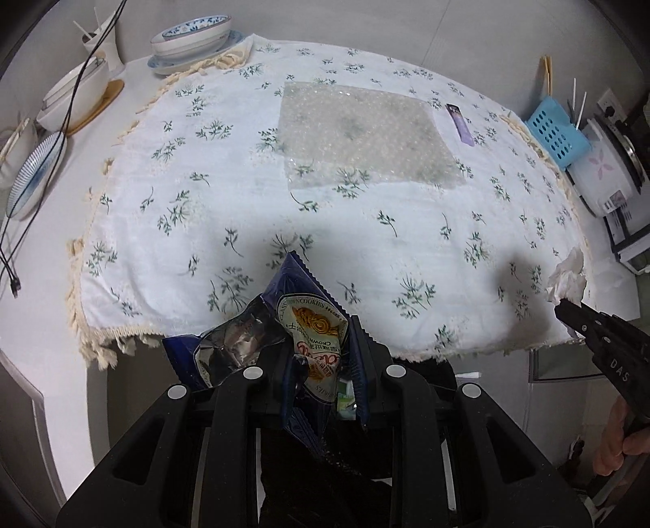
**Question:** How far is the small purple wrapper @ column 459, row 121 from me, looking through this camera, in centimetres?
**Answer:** 32.2 centimetres

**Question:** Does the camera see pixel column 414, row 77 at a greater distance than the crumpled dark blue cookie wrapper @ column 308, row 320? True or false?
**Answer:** True

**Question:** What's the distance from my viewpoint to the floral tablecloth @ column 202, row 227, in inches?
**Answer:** 8.1 inches

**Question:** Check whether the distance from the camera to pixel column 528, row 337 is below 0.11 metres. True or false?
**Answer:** False

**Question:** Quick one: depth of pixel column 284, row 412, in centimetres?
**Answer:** 6.4 centimetres

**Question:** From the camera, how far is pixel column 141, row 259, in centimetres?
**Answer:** 18.8 centimetres

